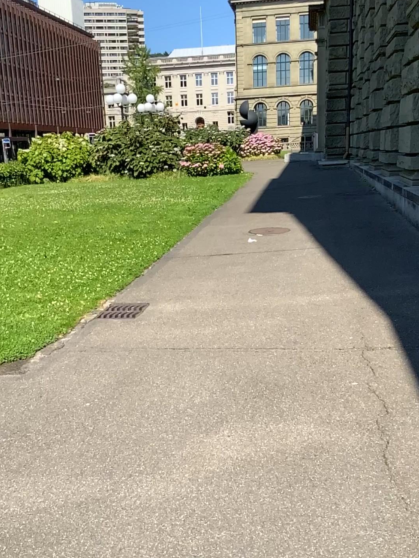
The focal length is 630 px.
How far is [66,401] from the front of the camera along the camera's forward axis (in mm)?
3749

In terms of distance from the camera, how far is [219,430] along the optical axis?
129 inches

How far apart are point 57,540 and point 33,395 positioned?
156cm

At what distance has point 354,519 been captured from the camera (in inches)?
96.2

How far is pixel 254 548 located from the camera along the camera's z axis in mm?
2296

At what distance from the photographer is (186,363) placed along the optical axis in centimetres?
426

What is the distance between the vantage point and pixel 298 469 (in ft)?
9.32

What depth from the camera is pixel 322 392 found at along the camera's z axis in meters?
3.68

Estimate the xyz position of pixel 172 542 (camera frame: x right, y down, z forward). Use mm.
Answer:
(-141, 998, 2358)

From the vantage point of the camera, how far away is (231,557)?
7.40 ft

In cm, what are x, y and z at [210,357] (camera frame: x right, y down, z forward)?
(1, 55, 434)

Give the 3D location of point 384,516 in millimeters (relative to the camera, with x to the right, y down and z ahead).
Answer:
(679, 925, 2453)

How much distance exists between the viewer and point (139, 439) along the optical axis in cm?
322
